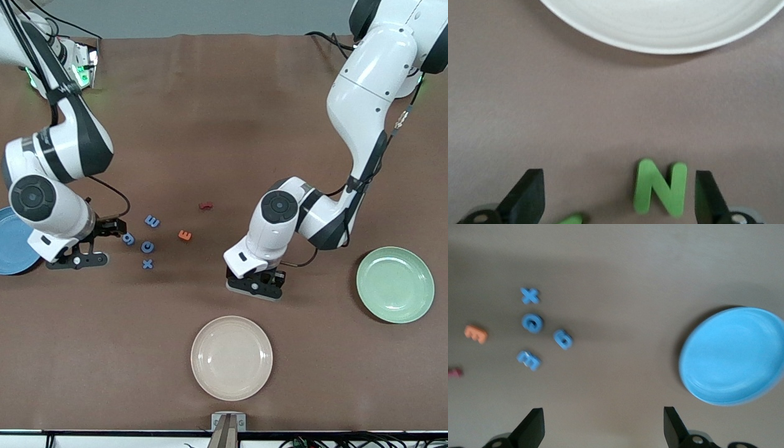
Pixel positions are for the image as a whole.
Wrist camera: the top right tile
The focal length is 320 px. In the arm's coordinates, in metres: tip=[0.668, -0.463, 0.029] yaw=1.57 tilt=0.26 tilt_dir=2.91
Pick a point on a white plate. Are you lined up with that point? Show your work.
White plate: at (578, 27)
Spot straight below the gripper: (619, 182)
Offset right in the image ≈ -0.022 m
Offset up in the image ≈ 0.090 m
Image right, in the arm's axes = (cos(yaw), sin(yaw)) = (cos(1.57), sin(1.57)) = (0.001, 1.000)
Image up, in the arm's axes = (-sin(yaw), cos(yaw)) = (-1.000, 0.001)
Move = offset right × image right + offset up × image up = -0.022 × (0.001, 1.000) + 0.090 × (-1.000, 0.001) = (-0.090, -0.022) m
Target = tip + move = (0.668, -0.463) + (-0.090, -0.022) = (0.578, -0.485) m
Length of the move = √((-0.090)² + (-0.022)²) = 0.093 m
Lined up (within 0.02 m)? 0.093 ≥ 0.02, so no
